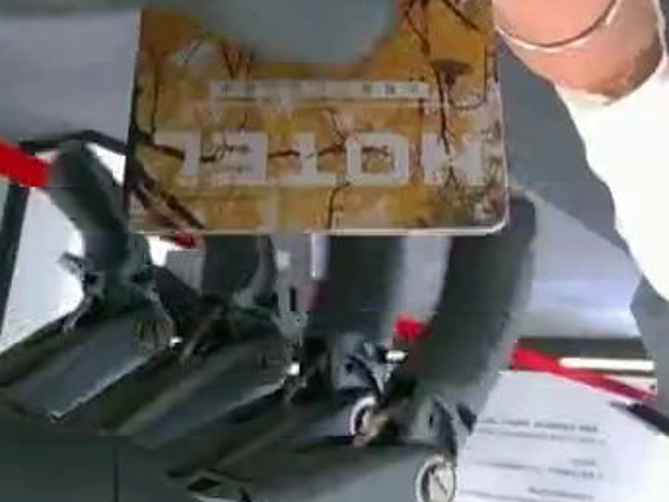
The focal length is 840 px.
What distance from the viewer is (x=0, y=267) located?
3.694 meters

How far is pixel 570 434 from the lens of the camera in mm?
6936

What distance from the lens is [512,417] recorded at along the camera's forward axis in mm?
7269

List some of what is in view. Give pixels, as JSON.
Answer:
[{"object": "golden-brown card", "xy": [321, 123]}]

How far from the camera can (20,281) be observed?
364.3 cm

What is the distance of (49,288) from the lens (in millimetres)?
3614
